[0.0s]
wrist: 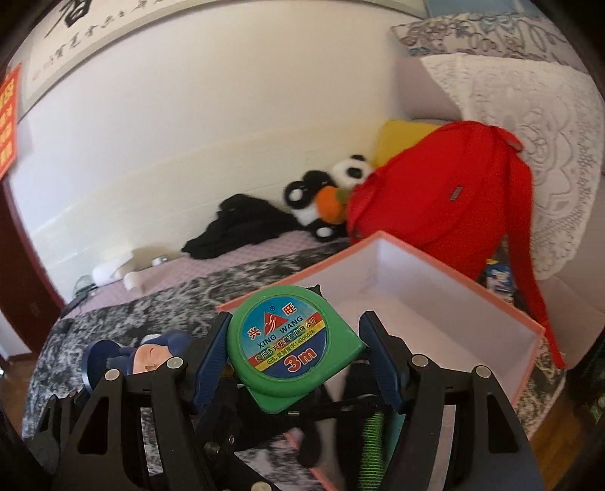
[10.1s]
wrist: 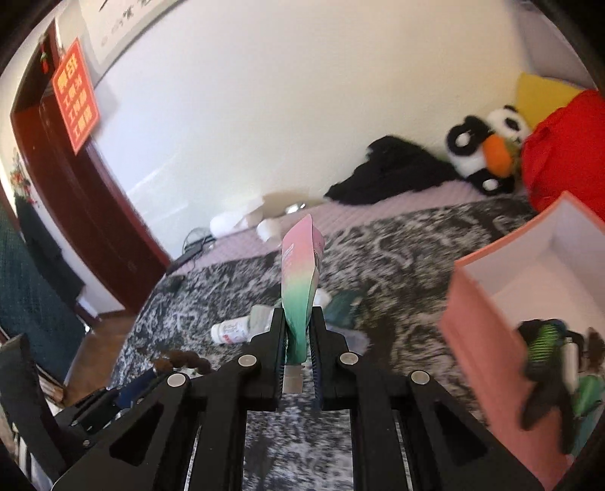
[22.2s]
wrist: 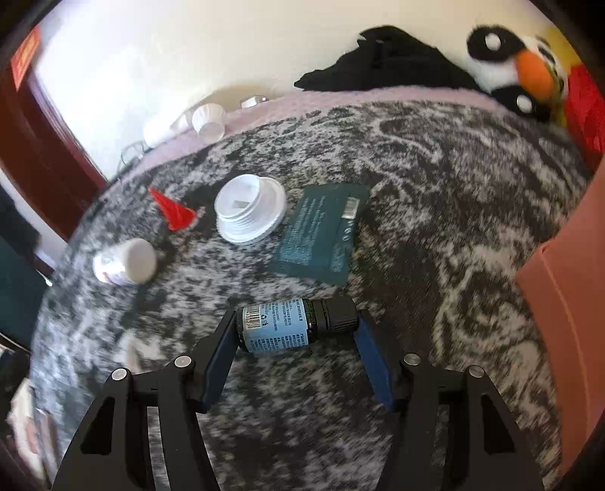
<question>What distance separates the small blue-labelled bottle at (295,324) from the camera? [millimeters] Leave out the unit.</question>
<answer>106</answer>
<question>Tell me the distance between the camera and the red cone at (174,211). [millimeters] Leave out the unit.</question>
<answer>203</answer>
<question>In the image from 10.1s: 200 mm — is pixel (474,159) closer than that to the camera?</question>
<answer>No.</answer>
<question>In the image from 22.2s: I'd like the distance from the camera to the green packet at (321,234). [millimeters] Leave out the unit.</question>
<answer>147</answer>
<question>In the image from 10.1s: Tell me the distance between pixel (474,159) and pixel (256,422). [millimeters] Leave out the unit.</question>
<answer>667</answer>
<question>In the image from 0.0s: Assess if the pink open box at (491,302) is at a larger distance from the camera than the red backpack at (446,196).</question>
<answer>No.</answer>
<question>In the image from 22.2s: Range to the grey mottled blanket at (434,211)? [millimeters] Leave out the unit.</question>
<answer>143</answer>
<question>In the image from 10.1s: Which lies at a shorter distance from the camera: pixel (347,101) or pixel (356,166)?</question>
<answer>pixel (347,101)</answer>
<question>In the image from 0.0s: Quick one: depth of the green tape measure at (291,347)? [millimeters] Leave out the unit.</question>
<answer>96</answer>
